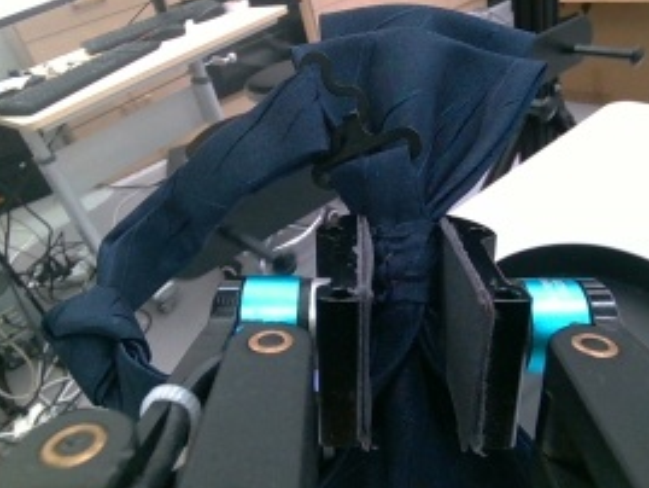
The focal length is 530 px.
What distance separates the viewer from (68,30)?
206.2cm

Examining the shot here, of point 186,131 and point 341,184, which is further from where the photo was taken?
point 186,131

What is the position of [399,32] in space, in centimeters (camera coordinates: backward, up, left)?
(-9.4, 3.8, -1.4)

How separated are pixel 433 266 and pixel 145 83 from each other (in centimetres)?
130.8

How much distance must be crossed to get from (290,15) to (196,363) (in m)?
2.785

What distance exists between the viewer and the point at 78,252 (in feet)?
6.107

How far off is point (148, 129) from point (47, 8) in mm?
446

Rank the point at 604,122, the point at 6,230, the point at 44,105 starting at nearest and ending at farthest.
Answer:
the point at 604,122 < the point at 44,105 < the point at 6,230

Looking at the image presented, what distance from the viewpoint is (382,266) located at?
0.090 metres

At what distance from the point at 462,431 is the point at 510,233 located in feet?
1.331

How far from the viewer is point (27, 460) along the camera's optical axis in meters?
0.057

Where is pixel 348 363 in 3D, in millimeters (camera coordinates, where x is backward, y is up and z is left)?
(-79, -18, -4)

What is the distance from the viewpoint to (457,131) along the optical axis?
89 mm

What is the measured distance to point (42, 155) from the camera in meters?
1.496

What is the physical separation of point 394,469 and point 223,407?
3.6cm

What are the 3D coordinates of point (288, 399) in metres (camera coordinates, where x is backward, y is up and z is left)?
(-0.061, -0.018, 0.004)

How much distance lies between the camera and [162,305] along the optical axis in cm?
155.8

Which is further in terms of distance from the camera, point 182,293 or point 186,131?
point 186,131

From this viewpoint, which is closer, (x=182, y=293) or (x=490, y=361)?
(x=490, y=361)

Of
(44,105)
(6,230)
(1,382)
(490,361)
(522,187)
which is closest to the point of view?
(490,361)

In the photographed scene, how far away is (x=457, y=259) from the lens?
83 mm

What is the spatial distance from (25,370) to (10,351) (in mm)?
64

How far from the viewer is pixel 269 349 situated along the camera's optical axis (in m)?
0.071
